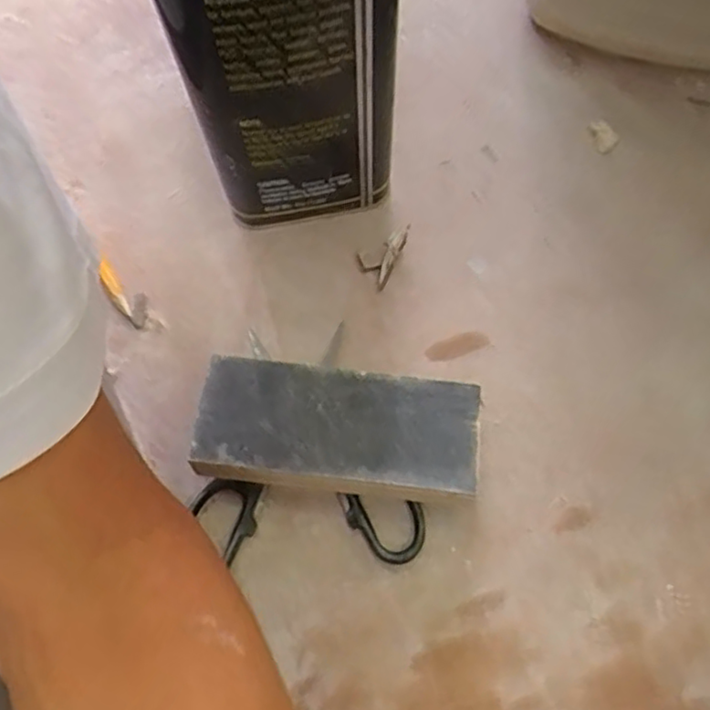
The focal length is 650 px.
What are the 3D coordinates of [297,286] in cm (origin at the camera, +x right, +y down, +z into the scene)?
(-3.0, -3.5, 33.6)

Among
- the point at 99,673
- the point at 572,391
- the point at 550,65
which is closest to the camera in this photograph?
the point at 99,673

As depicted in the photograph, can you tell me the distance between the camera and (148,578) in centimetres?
18.8

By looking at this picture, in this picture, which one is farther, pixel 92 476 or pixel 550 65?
pixel 550 65

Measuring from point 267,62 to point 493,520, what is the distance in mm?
215

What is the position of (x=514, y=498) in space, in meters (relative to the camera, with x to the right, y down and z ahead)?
(0.075, 0.068, 0.303)

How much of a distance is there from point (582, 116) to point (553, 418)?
185 mm

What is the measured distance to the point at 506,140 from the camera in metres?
0.37

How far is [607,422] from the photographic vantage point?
1.023 feet

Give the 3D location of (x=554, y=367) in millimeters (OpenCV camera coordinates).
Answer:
(98, 6, 318)

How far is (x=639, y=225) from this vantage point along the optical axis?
1.175 ft

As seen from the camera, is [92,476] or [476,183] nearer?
[92,476]

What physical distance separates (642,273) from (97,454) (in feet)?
0.93

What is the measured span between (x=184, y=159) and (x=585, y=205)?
0.733ft

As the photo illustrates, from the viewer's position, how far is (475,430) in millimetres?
288

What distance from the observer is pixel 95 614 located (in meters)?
0.18

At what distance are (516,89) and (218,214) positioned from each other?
0.630ft

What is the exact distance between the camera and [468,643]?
0.28 meters

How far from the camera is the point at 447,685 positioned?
0.905 ft

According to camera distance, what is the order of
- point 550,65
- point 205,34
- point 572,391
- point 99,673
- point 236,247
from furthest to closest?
point 550,65 → point 236,247 → point 572,391 → point 205,34 → point 99,673

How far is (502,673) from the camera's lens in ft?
0.91

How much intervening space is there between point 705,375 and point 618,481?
0.249ft

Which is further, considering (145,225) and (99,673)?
(145,225)
